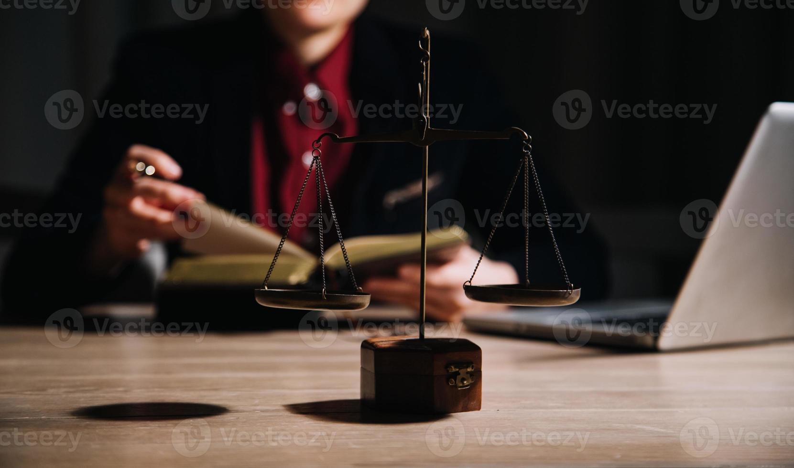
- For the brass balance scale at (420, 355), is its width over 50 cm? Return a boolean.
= False
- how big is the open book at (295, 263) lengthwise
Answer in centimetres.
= 33
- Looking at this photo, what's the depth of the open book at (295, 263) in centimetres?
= 122
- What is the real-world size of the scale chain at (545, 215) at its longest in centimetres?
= 11
